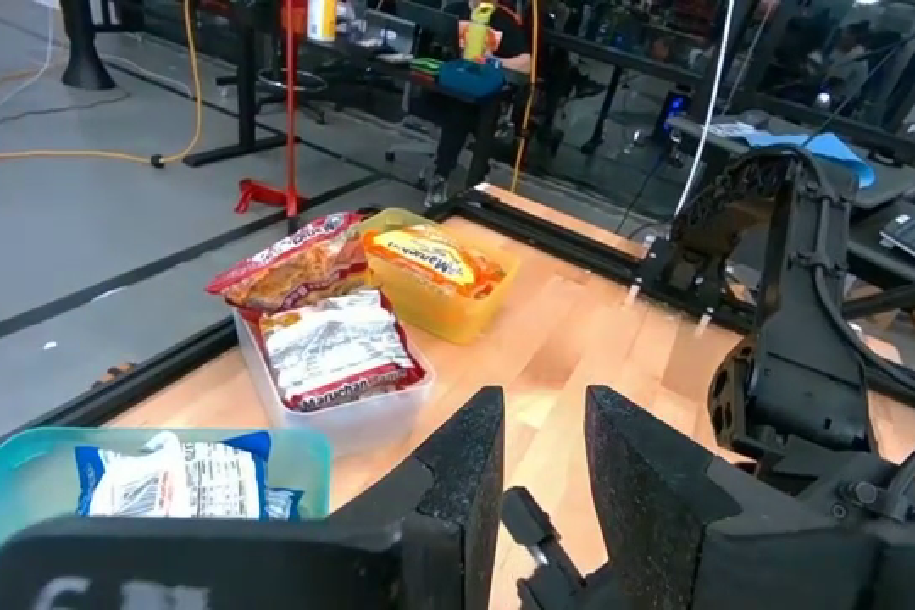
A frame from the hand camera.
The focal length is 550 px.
Q: fingers -> the translucent green plastic bin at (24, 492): lateral, vertical, depth in m?
A: 0.295 meters to the left / 0.161 meters down / 0.175 meters forward.
